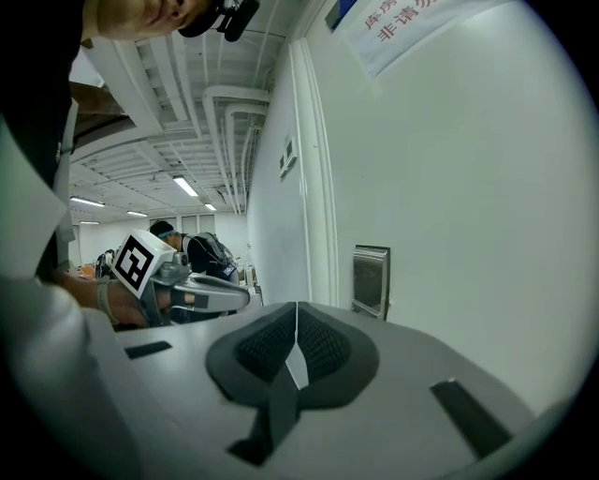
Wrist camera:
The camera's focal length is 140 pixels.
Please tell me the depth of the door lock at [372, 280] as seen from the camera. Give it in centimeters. Around 21 centimeters
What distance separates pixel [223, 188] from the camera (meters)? Around 2.72 meters
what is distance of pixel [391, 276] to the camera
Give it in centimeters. Around 18 centimeters
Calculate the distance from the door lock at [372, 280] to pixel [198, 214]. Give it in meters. Around 4.06 meters
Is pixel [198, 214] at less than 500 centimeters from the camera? Yes
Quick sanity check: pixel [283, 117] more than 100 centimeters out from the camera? No
